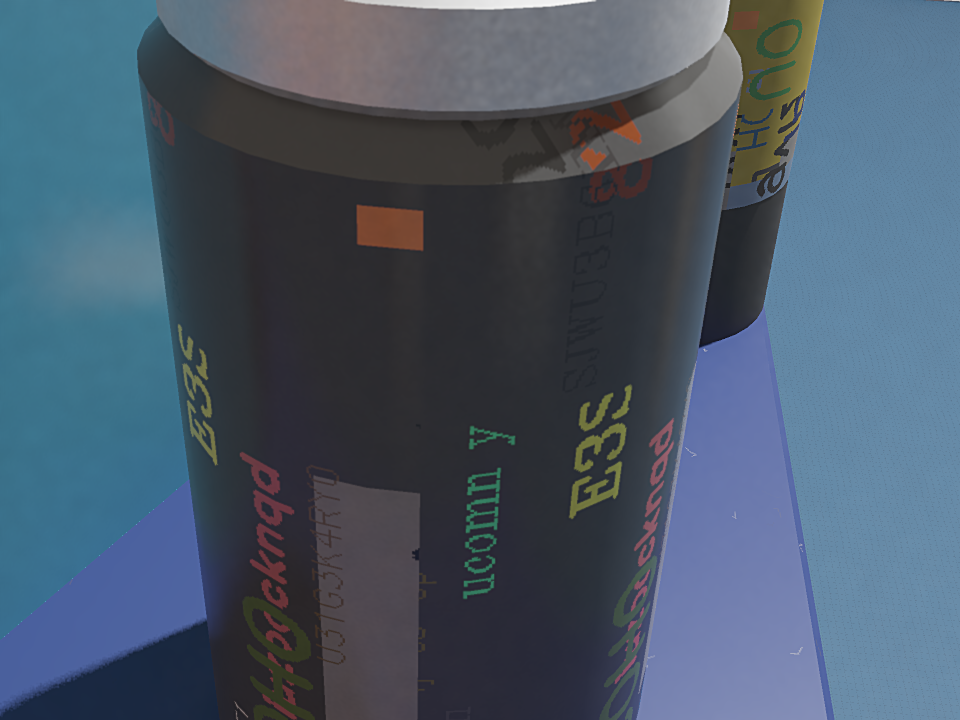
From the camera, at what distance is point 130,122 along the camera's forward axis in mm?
233

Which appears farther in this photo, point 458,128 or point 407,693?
point 407,693

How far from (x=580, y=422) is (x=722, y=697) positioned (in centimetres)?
10.4

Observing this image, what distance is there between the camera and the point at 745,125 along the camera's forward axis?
0.301m

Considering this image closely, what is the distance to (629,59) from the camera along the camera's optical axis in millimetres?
138

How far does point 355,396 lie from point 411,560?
0.088 ft

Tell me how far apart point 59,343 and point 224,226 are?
100mm

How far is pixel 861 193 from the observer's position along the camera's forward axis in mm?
2090

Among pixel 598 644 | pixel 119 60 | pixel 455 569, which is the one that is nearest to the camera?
pixel 455 569

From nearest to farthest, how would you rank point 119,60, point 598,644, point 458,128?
point 458,128, point 598,644, point 119,60

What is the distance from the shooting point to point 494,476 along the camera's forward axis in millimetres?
161

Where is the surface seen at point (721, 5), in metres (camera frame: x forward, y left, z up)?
(0.149, -0.028, 0.041)

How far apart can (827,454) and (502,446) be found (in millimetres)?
1449

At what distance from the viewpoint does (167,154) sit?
0.501ft

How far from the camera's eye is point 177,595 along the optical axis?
258 mm

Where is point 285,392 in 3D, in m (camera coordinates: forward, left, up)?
(0.157, 0.024, -0.004)

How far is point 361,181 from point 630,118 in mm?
31

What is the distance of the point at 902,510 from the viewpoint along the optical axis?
1466mm

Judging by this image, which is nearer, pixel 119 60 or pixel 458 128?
pixel 458 128

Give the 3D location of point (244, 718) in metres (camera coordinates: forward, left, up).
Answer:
(0.207, 0.038, -0.058)

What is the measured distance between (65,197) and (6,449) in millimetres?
47

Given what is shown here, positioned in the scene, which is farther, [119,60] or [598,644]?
[119,60]

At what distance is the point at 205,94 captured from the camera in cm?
14.5
